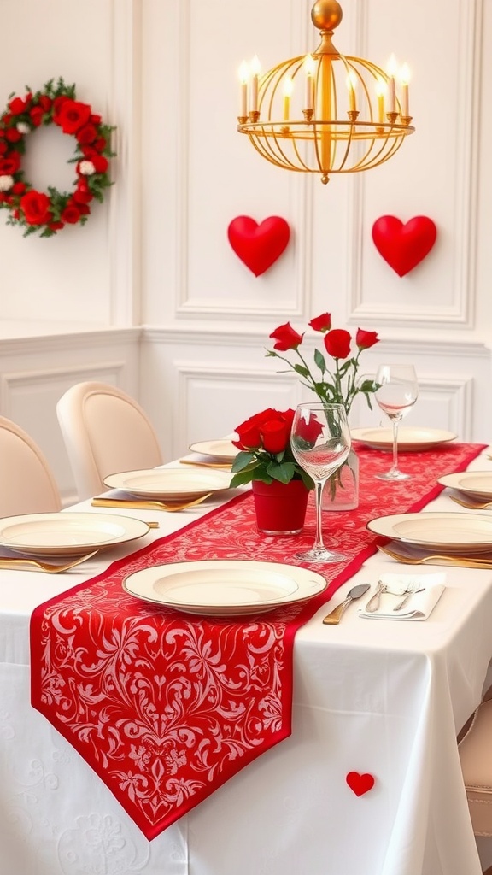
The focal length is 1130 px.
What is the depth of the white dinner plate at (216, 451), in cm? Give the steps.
Edge pixels: (190, 451), (238, 451)
Physical span ≈ 11.1 cm
Span in the image = 238 - 190 = 48 px
Distance from the camera = focal length × physical span / span in the image = 1130 × 11.1 / 48 = 261.3 cm
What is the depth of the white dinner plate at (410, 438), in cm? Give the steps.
Edge pixels: (352, 440), (456, 437)
Physical span ≈ 26.1 cm
Span in the image = √((456 - 352)² + (440 - 437)²) = 104 px
Distance from the camera = focal length × physical span / span in the image = 1130 × 26.1 / 104 = 283.6 cm
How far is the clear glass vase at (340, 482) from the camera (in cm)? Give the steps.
Edge pixels: (352, 448), (352, 510)
Physical span ≈ 11.4 cm
Span in the image = 510 - 448 = 62 px
Distance from the camera = focal length × physical span / span in the image = 1130 × 11.4 / 62 = 207.8 cm
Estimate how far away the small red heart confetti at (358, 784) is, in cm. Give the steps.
Edge pixels: (345, 781), (375, 781)
Physical span ≈ 3.6 cm
Span in the image = 375 - 345 = 30 px
Distance from the camera = focal length × physical span / span in the image = 1130 × 3.6 / 30 = 135.6 cm
